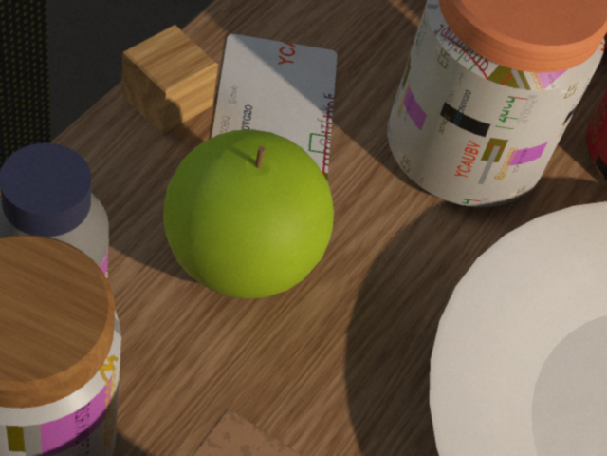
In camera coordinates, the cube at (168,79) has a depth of 51 cm.
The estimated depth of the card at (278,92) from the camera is 55 cm.
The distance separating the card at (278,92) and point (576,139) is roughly 15 cm.
